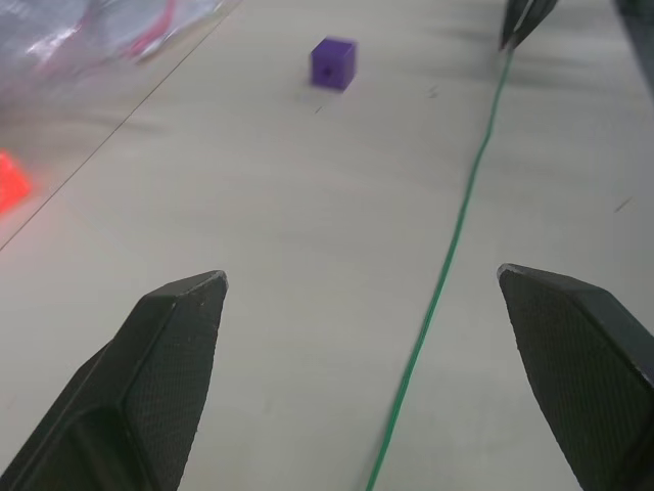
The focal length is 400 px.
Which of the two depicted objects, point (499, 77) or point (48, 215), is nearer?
point (48, 215)

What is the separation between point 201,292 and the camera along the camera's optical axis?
8.5cm

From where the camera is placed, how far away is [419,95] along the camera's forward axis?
353 mm

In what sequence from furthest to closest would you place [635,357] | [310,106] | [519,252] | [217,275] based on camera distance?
[310,106]
[519,252]
[217,275]
[635,357]

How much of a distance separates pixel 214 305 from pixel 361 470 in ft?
0.374

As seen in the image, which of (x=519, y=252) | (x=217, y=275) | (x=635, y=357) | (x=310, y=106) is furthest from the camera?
(x=310, y=106)

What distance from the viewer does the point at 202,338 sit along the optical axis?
3.29 inches

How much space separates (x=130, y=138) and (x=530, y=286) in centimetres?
33.6

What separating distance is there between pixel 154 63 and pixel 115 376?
42.8cm

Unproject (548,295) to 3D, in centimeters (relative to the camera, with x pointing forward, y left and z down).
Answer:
(7.9, -4.4, 1.0)

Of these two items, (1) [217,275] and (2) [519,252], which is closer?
(1) [217,275]

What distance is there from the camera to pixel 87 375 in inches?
2.42

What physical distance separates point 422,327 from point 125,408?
0.170 meters

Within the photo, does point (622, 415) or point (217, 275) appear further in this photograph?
point (217, 275)

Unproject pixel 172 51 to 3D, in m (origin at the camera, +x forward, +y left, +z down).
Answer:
(0.423, 0.164, -0.204)

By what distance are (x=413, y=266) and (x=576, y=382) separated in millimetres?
167

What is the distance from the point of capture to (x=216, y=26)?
0.464m

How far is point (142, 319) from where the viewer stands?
6.9 centimetres

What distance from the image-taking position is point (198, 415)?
0.081 meters

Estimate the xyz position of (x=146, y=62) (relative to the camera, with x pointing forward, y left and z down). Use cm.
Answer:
(40.8, 18.4, -18.5)

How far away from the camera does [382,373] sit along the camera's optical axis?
0.192 m

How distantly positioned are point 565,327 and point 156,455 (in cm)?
7.4

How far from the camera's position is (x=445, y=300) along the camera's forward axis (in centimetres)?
21.7
